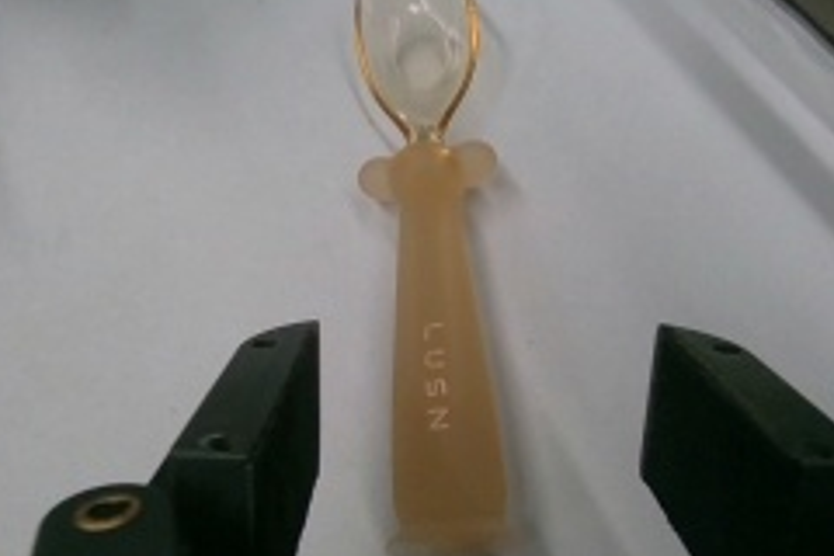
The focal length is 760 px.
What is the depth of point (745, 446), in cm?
7.5
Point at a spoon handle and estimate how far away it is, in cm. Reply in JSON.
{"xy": [450, 425], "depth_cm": 11.8}
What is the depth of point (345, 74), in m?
0.17
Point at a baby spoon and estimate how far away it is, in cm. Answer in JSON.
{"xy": [418, 26], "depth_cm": 17.5}
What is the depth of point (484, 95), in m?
0.17
